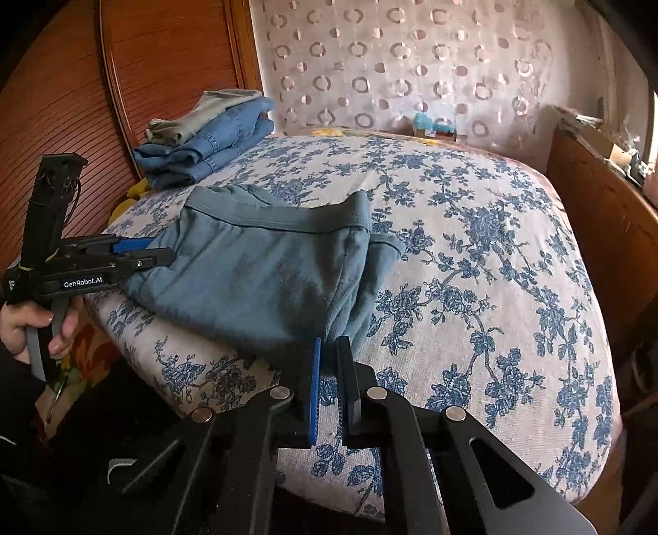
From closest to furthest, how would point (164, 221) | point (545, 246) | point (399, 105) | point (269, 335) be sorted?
point (269, 335)
point (545, 246)
point (164, 221)
point (399, 105)

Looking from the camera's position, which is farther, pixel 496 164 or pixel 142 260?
pixel 496 164

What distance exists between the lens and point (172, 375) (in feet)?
0.485

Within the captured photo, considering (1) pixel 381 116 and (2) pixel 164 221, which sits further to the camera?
(1) pixel 381 116

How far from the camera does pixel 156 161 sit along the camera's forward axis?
1.115ft

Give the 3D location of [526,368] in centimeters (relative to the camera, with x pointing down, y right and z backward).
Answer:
(5.5, 13.1, -12.3)

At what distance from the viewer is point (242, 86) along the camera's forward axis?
92.4 cm

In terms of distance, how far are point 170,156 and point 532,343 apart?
0.515 metres

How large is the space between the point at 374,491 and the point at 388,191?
27.8cm

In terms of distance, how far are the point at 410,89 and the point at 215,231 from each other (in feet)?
6.328

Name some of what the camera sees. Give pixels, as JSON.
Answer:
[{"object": "wooden headboard", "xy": [62, 82]}]

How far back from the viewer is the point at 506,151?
138.7 cm

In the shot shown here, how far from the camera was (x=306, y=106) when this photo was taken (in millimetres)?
1761

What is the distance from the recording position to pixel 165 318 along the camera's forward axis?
0.578 ft

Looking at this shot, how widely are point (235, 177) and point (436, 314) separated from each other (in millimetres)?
345

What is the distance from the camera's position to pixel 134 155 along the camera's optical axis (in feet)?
1.096

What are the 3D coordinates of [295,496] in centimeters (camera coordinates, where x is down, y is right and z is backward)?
(11.1, -1.6, -10.1)

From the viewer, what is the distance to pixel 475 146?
1.488 m
